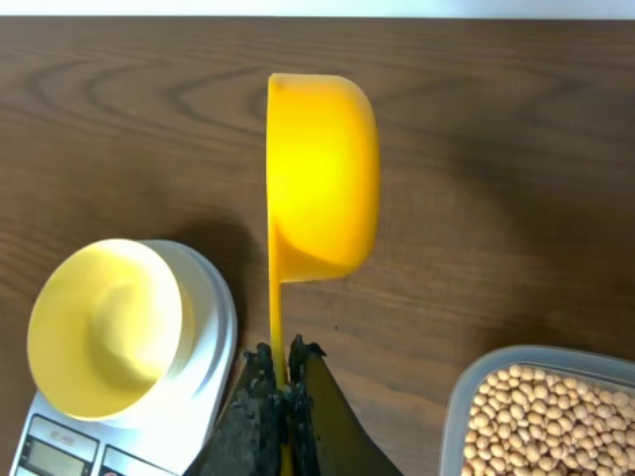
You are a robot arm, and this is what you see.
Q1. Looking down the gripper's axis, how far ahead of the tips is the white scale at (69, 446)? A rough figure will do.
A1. 16 centimetres

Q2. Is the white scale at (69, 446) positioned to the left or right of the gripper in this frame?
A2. left

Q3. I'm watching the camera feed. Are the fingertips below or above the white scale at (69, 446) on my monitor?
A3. above

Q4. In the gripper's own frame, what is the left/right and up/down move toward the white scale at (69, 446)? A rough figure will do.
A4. 16 centimetres left; 22 centimetres down

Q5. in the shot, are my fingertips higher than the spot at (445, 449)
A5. yes

